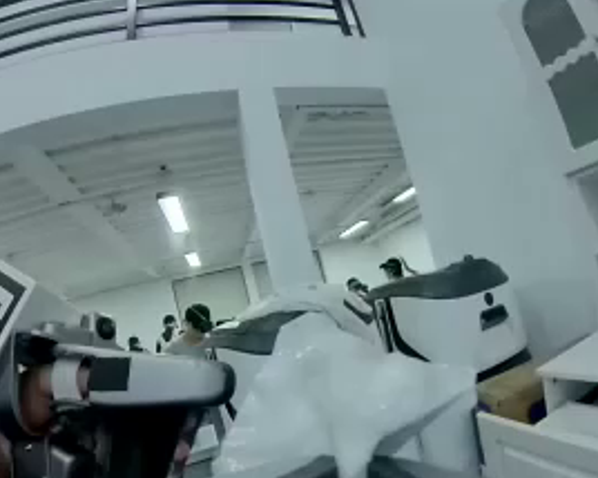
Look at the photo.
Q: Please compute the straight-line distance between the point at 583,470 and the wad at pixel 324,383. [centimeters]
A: 61.8 cm.
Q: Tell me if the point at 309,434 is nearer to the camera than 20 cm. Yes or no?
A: Yes.
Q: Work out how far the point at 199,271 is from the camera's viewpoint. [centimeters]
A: 472.0 cm.
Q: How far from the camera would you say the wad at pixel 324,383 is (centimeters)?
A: 11.6 cm.
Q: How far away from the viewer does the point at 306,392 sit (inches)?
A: 4.6 in.
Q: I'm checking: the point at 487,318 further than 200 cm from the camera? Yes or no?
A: No.
